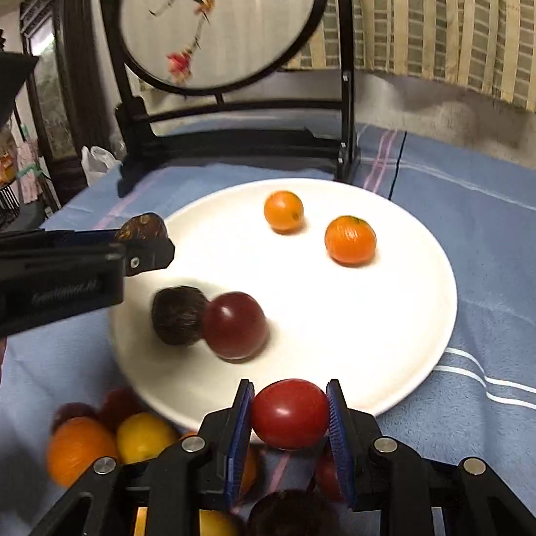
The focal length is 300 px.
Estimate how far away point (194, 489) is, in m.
0.062
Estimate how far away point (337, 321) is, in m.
0.210
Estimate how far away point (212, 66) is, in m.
0.281
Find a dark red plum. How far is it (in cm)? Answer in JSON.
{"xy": [235, 325], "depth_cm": 17.1}
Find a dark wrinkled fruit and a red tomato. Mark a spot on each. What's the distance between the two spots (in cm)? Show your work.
Dark wrinkled fruit: pixel (179, 315), depth ≈ 19.2 cm
Red tomato: pixel (290, 413), depth ≈ 10.4 cm
Offset in the image plane ≈ 8.2 cm
Depth offset = 19.2 - 10.4 = 8.8 cm
Straight-line distance = √(offset in the image plane² + depth offset²) = √(8.2² + 8.8²) = 12.0 cm
